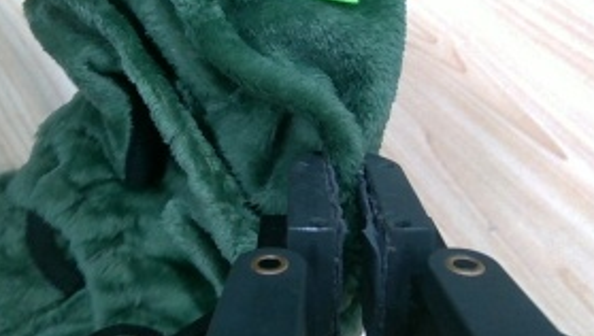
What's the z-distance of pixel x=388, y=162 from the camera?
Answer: 3.9 in
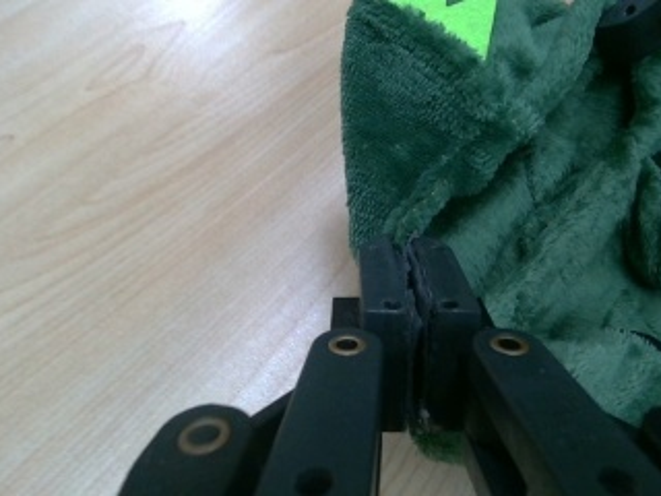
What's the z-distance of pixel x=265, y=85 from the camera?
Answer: 8.8 in
